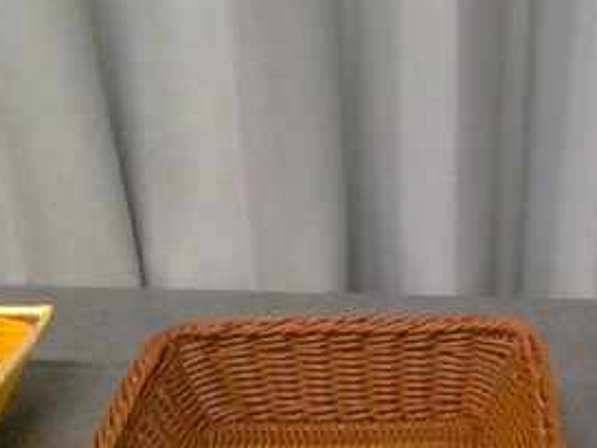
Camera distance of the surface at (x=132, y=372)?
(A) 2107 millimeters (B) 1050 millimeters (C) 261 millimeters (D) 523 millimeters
D
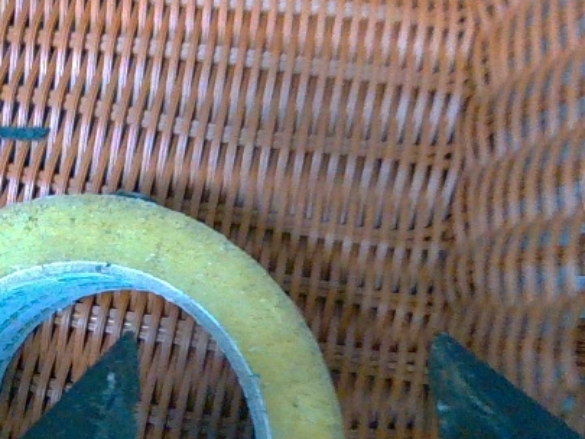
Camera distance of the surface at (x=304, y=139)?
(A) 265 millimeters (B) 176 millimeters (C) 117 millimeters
B
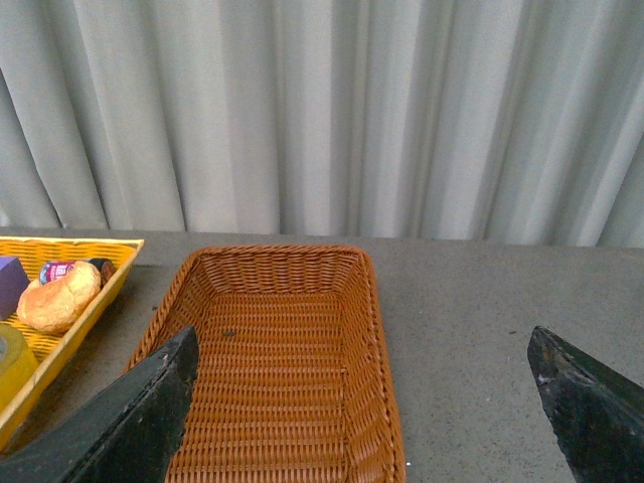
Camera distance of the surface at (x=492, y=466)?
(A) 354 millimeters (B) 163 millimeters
A
